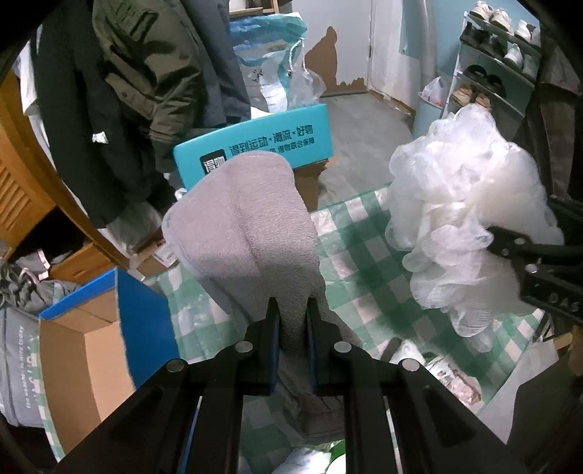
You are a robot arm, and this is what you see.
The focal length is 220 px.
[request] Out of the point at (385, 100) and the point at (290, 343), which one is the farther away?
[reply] The point at (385, 100)
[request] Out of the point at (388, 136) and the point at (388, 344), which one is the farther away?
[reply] The point at (388, 136)
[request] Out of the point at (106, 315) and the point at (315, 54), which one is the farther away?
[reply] The point at (315, 54)
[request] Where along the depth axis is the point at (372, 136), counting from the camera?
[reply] Roughly 42.7 in
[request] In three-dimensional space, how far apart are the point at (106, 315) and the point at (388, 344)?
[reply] Roughly 15.9 in
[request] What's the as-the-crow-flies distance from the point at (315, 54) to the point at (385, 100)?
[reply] Roughly 25.0 in
